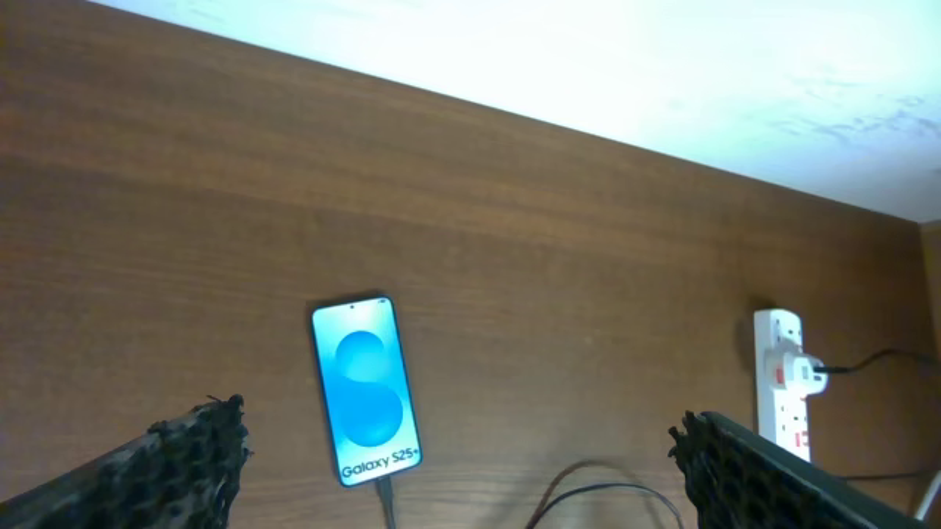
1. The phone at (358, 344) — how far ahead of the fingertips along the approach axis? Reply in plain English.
Projected onto the approach axis, the distance from the fingertips to the phone at (358, 344) comes to 0.286 meters.
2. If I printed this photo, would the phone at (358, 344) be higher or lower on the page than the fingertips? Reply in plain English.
The phone at (358, 344) is higher in the photo.
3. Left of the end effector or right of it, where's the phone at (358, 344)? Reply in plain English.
To center on the phone at (358, 344), the arm must translate left.
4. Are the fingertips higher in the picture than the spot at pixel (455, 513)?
Yes.
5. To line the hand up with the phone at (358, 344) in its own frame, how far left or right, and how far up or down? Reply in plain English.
To line the gripper up with the phone at (358, 344) in its own frame, it should move 0.104 meters left and 0.182 meters down.
